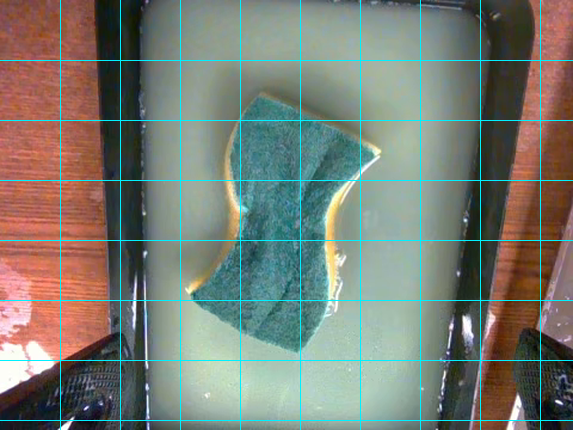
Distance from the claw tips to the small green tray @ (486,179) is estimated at 5.7 inches.
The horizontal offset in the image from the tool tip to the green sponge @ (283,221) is 0.8 inches to the left.
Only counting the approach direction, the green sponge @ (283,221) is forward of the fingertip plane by 4.0 inches.
